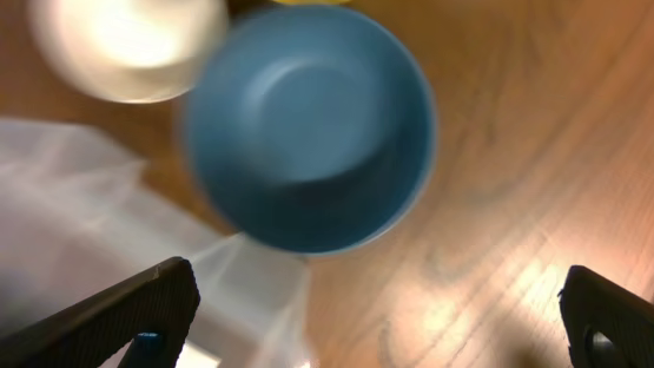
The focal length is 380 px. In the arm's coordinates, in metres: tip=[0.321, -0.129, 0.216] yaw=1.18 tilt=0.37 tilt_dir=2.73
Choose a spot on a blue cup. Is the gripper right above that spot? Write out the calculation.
Blue cup: at (310, 119)
Where the gripper would land: (372, 181)
Error right in the image ≈ -0.051 m
Error up in the image ≈ 0.050 m
Image right, in the arm's axes = (cos(yaw), sin(yaw)) = (cos(1.18), sin(1.18)) = (0.381, 0.925)
Image up, in the arm's axes = (-sin(yaw), cos(yaw)) = (-0.925, 0.381)
Move = error right * image right + error up * image up = -0.051 * (0.381, 0.925) + 0.050 * (-0.925, 0.381) = (-0.066, -0.028) m
New position = tip + move = (0.321, -0.129) + (-0.066, -0.028) = (0.255, -0.157) m
Distance to move = sqrt((-0.066)^2 + (-0.028)^2) = 0.072 m
Lined up (within 0.02 m)? 0.072 >= 0.02, so no
